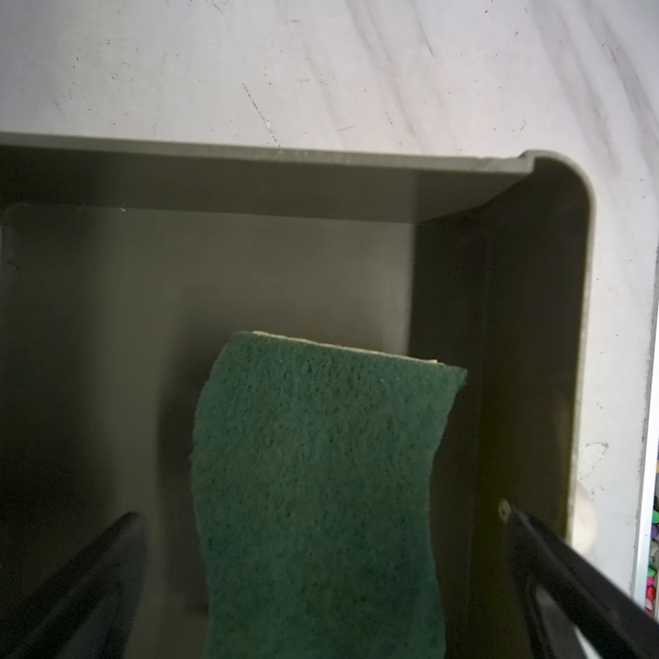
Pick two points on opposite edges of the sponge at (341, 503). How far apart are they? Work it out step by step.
True span ≈ 6.4 cm
Opposite edges: (192, 492), (428, 510)
Span in pixels = sqrt((428 - 192)^2 + (510 - 492)^2) = 237 px
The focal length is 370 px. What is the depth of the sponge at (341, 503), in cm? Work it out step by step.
Depth = focal length * true span / span in pixels = 370 * 6.4 / 237 = 10.0 cm
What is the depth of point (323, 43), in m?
0.285
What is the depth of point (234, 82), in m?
0.289
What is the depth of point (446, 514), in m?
0.146
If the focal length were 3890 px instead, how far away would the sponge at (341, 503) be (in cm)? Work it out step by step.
Depth = focal length * true span / span in pixels = 3890 * 6.4 / 237 = 105.0 cm
